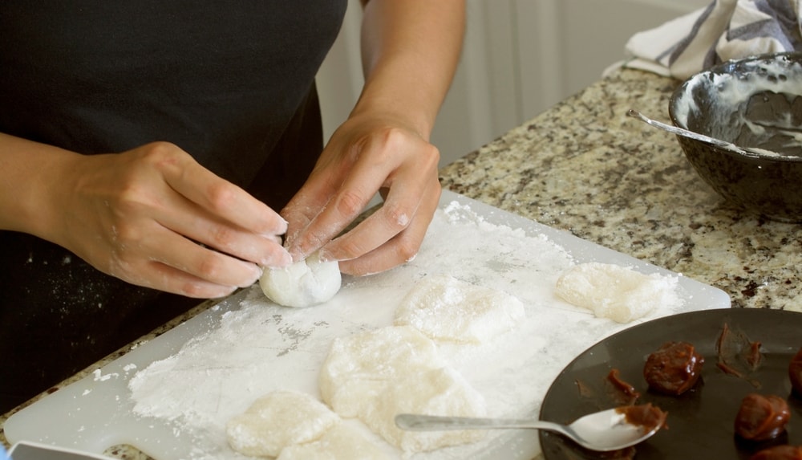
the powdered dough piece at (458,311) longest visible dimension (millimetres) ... 85
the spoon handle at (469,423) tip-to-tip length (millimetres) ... 93
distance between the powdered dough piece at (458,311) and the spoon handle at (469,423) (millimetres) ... 161
